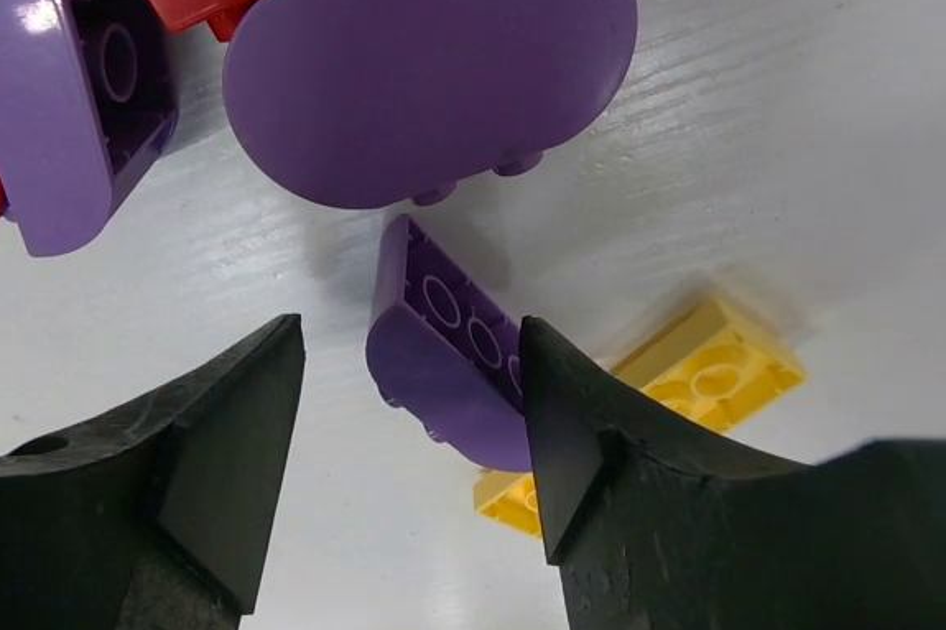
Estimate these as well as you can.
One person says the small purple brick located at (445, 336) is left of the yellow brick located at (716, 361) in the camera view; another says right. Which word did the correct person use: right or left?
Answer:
left
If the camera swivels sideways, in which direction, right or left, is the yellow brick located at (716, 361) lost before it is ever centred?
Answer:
left
